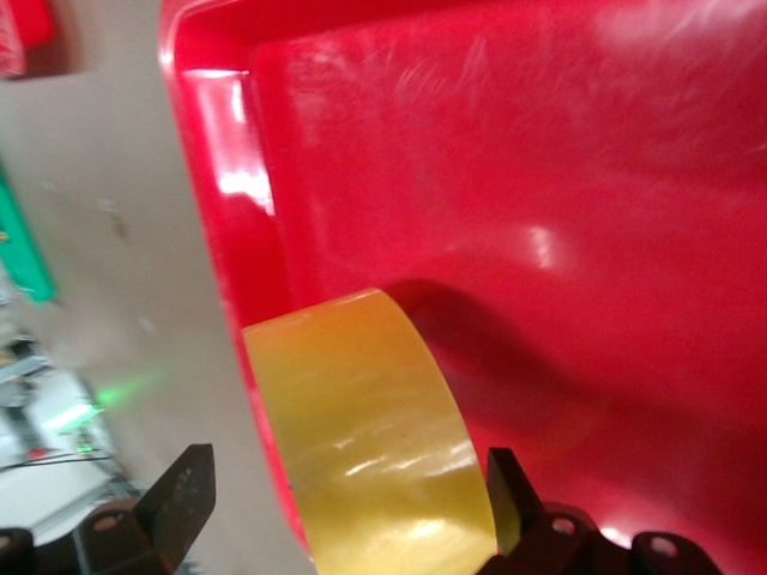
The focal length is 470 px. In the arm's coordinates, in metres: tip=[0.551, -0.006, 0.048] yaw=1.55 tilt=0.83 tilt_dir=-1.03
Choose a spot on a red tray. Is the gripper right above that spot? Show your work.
Red tray: pixel (541, 180)
Where the gripper would land: (438, 388)
Gap right in the picture ≈ 0.031 m
Gap up in the picture ≈ 0.095 m
Picture right, in the arm's axes = (cos(yaw), sin(yaw)) = (cos(1.55), sin(1.55)) = (0.021, 1.000)
Picture up, in the arm's axes = (-sin(yaw), cos(yaw)) = (-1.000, 0.021)
Move = gap right × picture right + gap up × picture up = 0.031 × (0.021, 1.000) + 0.095 × (-1.000, 0.021) = (-0.094, 0.033) m
Goal = tip + move = (0.551, -0.006) + (-0.094, 0.033) = (0.457, 0.027) m
Length of the move = √((-0.094)² + 0.033²) = 0.100 m
Lined up (within 0.02 m)? 0.100 ≥ 0.02, so no
